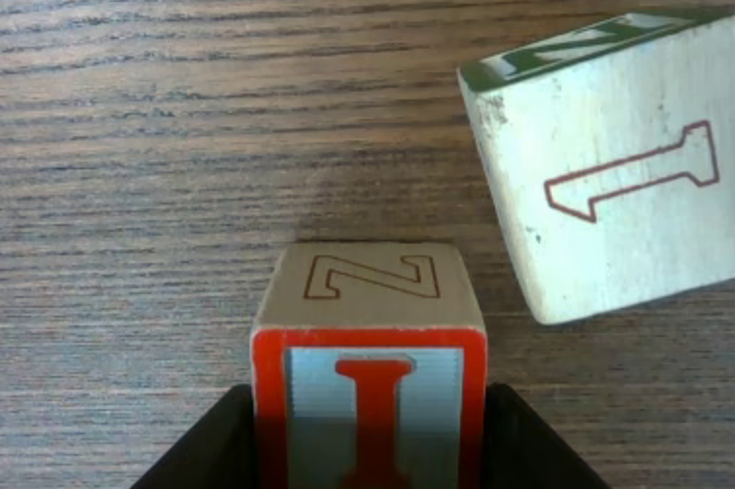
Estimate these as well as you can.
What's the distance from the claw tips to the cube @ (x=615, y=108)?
The fingertips are 5.7 centimeters from the cube @ (x=615, y=108).

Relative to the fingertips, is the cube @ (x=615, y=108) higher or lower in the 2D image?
In the 2D image, the cube @ (x=615, y=108) appears higher than the fingertips.

